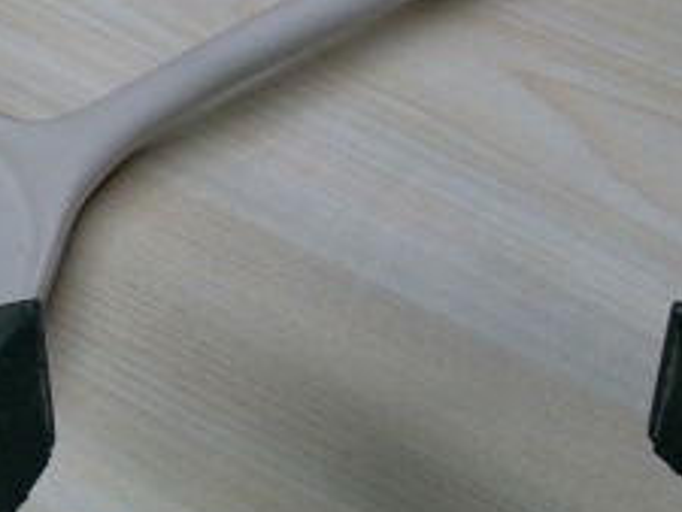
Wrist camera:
**If you stretched a string from the surface at (598, 419) straight to the surface at (650, 183), how long would it be in centimetres? A rough figure will do.**
6 cm

**How far does the surface at (392, 280) lie from the point of view of this shot in centimetres? A rough figure will do.**
16 cm

**Does the surface at (453, 507) lie farther from the camera than the surface at (650, 183)? Write 1 for yes and 0 for no.**
0

